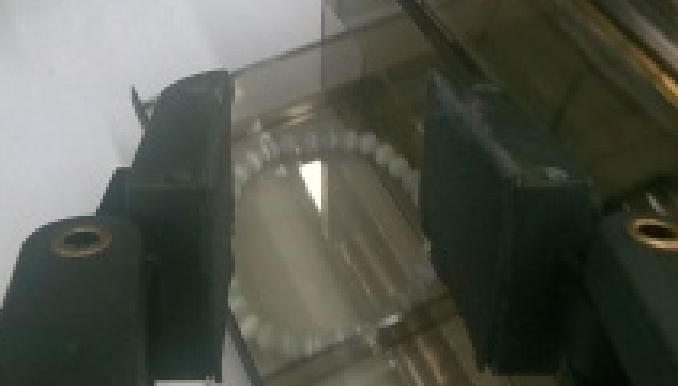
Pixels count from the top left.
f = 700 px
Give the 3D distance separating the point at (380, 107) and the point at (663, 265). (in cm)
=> 12.3 centimetres
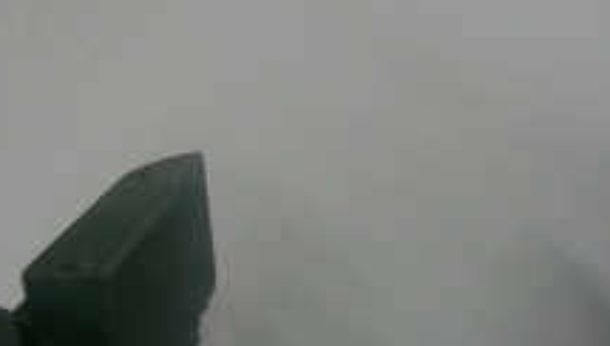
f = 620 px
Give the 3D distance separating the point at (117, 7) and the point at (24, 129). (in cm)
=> 3.8 centimetres
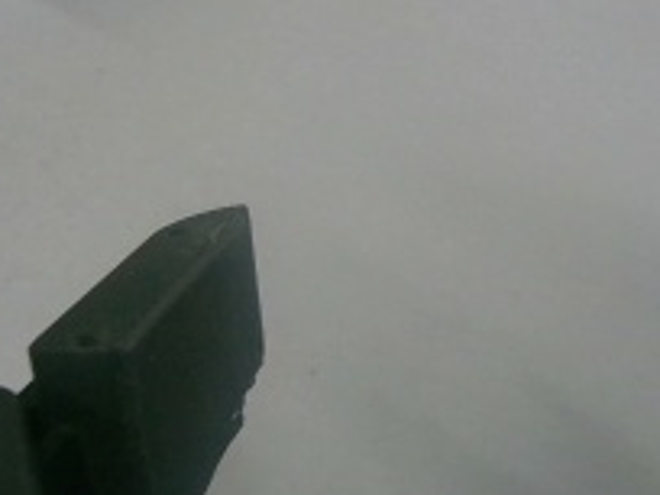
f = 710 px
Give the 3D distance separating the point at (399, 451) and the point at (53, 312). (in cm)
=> 7.6 centimetres
